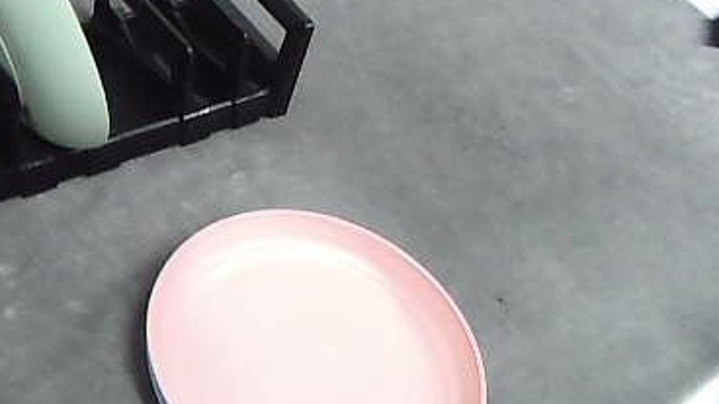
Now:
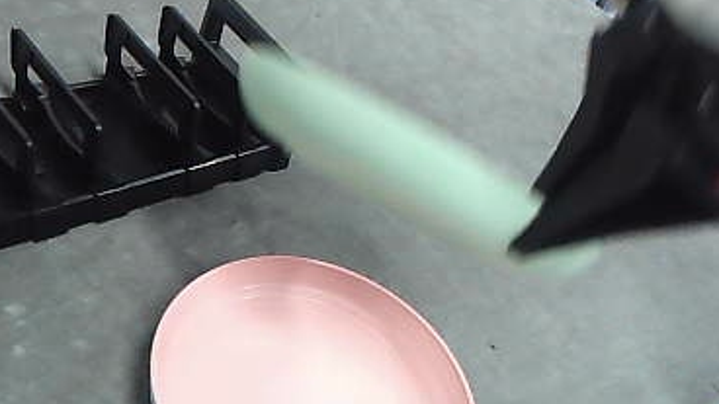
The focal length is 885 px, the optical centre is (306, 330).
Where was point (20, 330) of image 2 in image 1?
[10, 291]
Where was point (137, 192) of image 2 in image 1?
[129, 143]
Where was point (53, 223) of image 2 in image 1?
[42, 177]
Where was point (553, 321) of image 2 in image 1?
[562, 271]
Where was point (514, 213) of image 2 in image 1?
moved
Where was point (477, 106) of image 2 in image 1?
[484, 44]
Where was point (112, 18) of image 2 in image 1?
out of view
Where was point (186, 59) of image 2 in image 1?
out of view
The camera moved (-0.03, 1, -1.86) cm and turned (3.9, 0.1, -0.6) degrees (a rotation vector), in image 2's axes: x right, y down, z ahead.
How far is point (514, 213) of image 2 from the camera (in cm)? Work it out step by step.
Same point in image 1: it moved, so can't triangulate
Depth ≈ 43.4 cm
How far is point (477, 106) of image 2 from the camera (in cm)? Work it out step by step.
Same point in image 1: (484, 44)
Lens distortion: small
With the camera's turn undone = (484, 44) rotated by (-3.9, -0.1, 0.6) degrees = (482, 111)
Shift in x = 482 - 477 = 5 px, too small to triangulate
Depth ≈ 82.9 cm
